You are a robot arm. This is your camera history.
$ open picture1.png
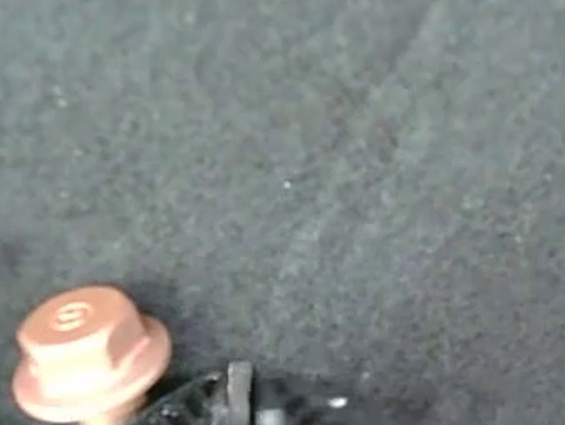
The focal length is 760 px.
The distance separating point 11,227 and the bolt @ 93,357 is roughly 22 millimetres.
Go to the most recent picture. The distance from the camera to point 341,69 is 101 millimetres.
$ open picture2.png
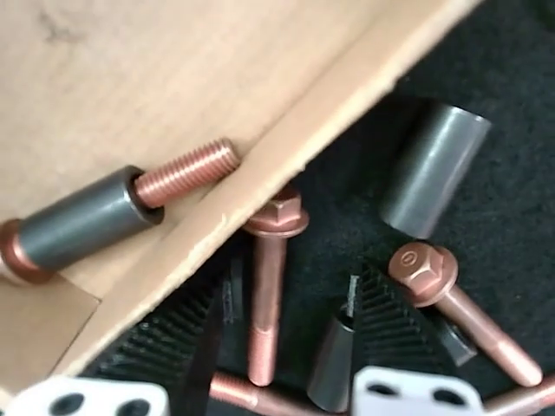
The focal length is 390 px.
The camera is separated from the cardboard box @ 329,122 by 75 millimetres.
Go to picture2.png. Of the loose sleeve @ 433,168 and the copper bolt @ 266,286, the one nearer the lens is the loose sleeve.
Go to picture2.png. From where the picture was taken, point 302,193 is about 121 millimetres away.
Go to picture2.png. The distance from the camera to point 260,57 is 103 millimetres.
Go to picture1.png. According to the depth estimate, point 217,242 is 112 millimetres from the camera.
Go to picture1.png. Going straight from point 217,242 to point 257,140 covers 17 millimetres.
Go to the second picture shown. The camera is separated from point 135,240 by 127 millimetres.
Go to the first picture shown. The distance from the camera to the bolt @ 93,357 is 111 millimetres.
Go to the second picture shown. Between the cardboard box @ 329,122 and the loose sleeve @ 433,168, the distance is 44 millimetres.
